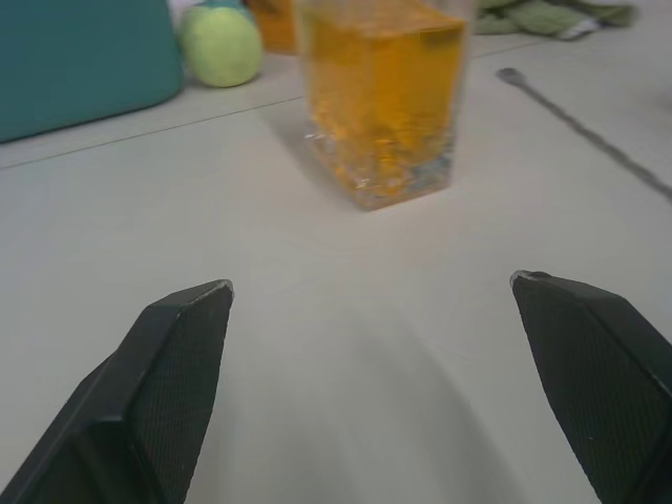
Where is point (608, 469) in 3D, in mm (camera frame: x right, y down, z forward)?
(44, 36, 67)

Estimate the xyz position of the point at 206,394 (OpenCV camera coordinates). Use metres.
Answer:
(-0.026, 0.028, 0.081)

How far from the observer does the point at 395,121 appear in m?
0.186

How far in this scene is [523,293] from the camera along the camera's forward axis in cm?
9.7

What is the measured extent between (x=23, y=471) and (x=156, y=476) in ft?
0.055

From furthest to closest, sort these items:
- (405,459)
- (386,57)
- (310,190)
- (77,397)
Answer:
(310,190), (386,57), (405,459), (77,397)

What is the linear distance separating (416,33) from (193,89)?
24.6cm

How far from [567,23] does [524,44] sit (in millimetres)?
38

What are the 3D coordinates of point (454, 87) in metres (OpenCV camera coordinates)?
(0.052, -0.072, 0.185)

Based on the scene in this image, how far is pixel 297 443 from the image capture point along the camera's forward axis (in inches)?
4.82

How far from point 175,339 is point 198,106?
0.298 meters

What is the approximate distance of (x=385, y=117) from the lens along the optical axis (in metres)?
0.184

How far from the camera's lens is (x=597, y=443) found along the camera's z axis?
2.75 inches

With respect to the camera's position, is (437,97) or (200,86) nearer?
(437,97)

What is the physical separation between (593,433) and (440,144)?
0.153m

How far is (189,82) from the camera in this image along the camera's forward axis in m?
0.359

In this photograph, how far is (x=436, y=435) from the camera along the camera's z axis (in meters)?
0.124

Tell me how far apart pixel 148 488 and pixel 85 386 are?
0.018m

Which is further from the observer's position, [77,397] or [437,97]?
[437,97]

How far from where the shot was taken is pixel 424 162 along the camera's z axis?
20.3 cm

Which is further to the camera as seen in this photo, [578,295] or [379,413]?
[379,413]

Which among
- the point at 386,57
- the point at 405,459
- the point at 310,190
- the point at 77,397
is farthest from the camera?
the point at 310,190

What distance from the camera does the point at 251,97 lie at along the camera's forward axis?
33.4 cm
